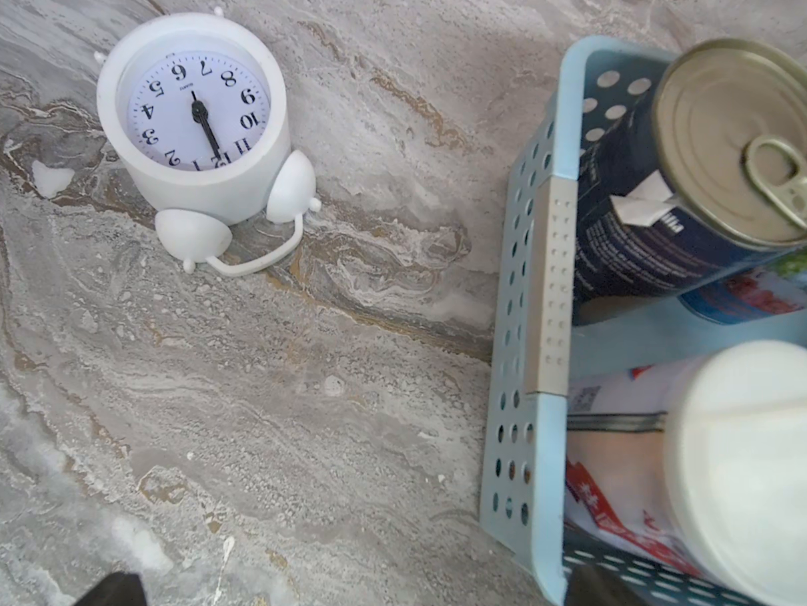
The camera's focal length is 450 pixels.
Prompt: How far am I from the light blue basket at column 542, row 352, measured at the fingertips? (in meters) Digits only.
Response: 0.100

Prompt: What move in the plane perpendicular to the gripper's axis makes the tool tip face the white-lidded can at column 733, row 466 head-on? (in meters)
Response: 0.098 right and 0.006 up

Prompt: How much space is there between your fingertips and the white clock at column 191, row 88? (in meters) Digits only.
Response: 0.221

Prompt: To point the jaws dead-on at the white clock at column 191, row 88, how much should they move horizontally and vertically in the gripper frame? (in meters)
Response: 0.081 left and 0.087 up

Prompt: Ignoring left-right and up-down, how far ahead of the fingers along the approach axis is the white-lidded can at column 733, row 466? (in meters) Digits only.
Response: 0.026

